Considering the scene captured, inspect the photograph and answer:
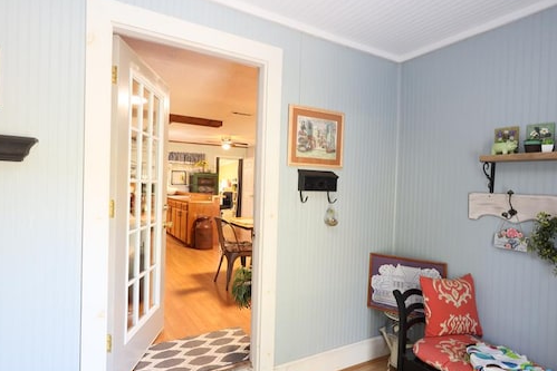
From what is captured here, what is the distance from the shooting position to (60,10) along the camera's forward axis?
1.45 metres

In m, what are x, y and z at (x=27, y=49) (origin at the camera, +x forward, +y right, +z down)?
(1.39, -1.13, -0.61)

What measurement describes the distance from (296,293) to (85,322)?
4.17ft

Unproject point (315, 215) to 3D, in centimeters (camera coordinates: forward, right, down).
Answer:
(225, 26, 22)

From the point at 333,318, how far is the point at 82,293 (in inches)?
66.2

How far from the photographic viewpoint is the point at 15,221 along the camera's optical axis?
139cm

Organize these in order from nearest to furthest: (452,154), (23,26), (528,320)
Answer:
(23,26)
(528,320)
(452,154)

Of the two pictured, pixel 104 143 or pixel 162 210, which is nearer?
pixel 104 143

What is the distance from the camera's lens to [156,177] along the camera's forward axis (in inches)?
95.8

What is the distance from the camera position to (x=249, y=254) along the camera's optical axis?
152 inches

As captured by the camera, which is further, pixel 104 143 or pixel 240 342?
pixel 240 342

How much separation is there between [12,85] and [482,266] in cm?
280

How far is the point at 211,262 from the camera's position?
513 cm

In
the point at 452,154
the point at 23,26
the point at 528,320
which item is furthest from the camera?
the point at 452,154

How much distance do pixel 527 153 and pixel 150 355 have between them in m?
2.85

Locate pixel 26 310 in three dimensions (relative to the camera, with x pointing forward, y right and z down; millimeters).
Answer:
(1407, -1167, 579)

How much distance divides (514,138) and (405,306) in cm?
125

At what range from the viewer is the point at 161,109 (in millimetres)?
2529

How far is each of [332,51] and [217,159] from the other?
735 cm

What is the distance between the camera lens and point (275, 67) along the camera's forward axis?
6.69 ft

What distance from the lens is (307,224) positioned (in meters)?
2.21

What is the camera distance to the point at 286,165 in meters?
2.12

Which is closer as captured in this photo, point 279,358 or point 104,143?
point 104,143
